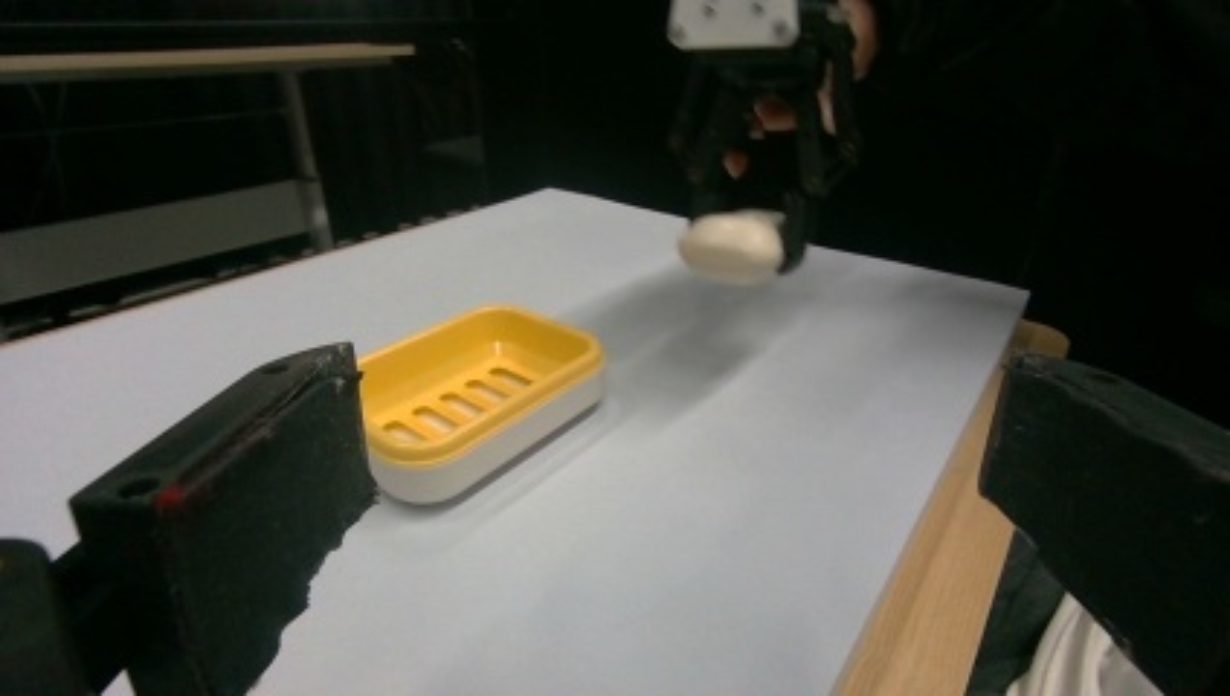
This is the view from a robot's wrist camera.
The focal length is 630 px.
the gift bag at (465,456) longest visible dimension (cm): No gift bag in this image.
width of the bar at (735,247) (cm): 3.4
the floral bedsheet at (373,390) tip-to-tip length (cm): Floral bedsheet not visible.
